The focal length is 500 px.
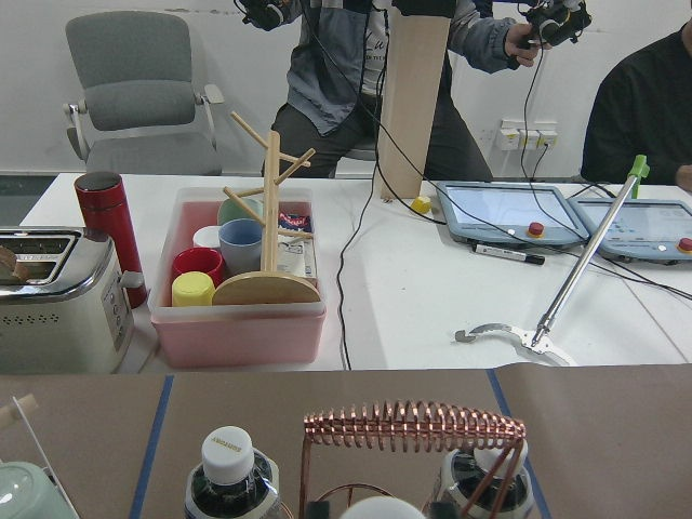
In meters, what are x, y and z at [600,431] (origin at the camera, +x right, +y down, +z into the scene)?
(0.295, 0.197, 0.583)

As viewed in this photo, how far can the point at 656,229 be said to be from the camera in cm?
109.8

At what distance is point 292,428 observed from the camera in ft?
1.829

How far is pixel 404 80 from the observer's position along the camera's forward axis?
1.013 meters

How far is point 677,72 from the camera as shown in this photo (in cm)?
140.4

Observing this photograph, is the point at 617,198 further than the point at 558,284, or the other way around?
the point at 617,198

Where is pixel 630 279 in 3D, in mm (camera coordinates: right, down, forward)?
(564, 34, 996)

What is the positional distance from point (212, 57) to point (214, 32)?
103mm

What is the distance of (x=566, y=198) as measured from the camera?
1.174m

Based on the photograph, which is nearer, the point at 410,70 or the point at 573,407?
the point at 573,407

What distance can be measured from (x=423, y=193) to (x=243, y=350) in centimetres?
63.9

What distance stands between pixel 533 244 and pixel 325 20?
797mm

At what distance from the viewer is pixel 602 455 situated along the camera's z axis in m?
0.558

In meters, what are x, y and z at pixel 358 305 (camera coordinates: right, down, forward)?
(0.021, 0.075, 0.880)

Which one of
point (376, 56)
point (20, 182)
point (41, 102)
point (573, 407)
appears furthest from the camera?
point (20, 182)

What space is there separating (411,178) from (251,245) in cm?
50.1

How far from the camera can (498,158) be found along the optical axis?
2630 mm

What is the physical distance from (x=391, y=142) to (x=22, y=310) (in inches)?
30.08

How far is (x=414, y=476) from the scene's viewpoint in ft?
1.717

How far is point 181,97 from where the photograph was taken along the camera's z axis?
205.0 cm

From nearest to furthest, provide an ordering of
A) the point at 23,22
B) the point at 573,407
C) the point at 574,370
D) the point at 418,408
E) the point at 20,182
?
the point at 418,408, the point at 573,407, the point at 574,370, the point at 23,22, the point at 20,182

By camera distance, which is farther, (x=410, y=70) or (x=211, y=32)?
(x=211, y=32)

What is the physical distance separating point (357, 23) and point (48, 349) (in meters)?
1.065
